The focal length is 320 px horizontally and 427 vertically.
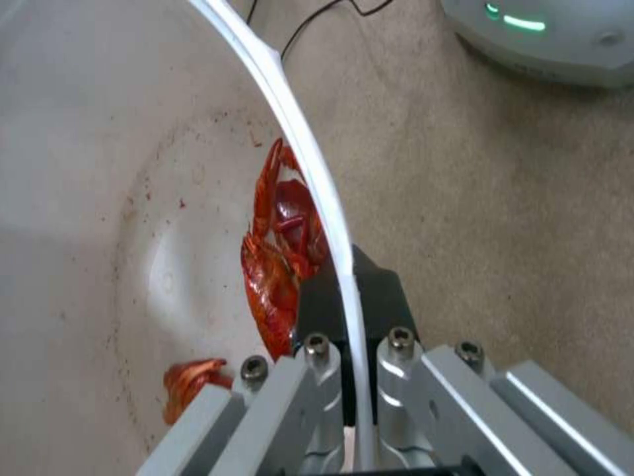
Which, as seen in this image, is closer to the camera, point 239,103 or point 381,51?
point 239,103

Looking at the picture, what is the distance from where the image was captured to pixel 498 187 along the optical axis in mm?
669

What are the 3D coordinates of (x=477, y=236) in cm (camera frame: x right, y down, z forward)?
(34.1, -1.0, 68.5)

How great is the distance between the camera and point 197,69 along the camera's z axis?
16.9 cm

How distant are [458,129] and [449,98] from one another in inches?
2.42

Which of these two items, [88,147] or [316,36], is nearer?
[88,147]

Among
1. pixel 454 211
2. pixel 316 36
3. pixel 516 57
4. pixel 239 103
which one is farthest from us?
pixel 316 36

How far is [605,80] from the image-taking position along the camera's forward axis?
514 millimetres

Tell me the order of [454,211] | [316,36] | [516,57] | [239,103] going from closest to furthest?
[239,103] → [516,57] → [454,211] → [316,36]

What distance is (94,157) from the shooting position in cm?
19.4

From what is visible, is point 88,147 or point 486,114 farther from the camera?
point 486,114

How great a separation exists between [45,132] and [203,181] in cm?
8.5

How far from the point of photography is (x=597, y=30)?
1.414 feet

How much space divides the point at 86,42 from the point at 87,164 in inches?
2.25

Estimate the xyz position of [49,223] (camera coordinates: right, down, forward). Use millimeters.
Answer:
(-160, -9, 192)

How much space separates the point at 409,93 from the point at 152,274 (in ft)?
2.369

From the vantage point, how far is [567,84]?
60.8 cm

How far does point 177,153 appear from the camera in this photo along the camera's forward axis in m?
0.202

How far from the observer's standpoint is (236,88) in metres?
0.173

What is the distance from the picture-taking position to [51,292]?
19.6 cm

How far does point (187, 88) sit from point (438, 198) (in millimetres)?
657

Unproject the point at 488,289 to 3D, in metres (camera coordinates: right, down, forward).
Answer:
(0.356, 0.073, 0.671)

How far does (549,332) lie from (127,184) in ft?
2.314
